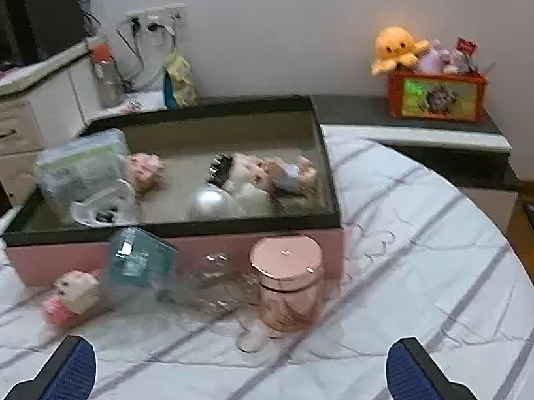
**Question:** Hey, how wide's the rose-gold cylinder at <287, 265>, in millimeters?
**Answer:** 38 millimetres.

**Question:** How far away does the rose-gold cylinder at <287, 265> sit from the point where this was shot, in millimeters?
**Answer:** 245 millimetres.

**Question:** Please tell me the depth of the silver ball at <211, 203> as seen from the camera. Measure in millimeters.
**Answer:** 315 millimetres.

